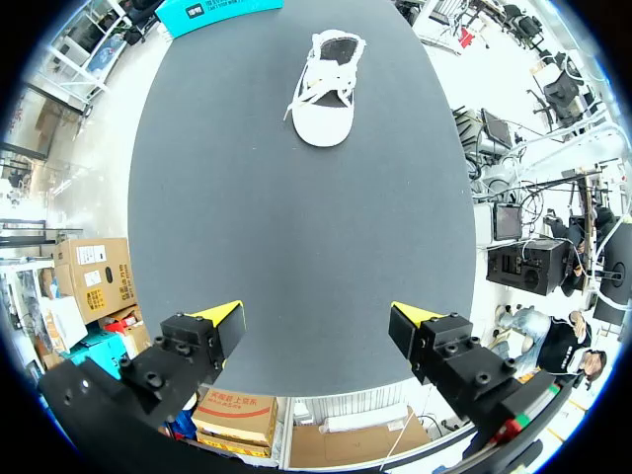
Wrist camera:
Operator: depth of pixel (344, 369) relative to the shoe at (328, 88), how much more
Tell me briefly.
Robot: Close to 8.3 cm.
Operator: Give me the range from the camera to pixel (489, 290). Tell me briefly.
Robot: Approximately 112.2 cm.
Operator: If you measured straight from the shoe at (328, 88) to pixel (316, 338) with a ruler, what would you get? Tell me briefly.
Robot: Straight line: 38.4 cm.
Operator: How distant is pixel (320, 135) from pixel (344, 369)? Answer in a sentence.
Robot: They're about 39.8 cm apart.
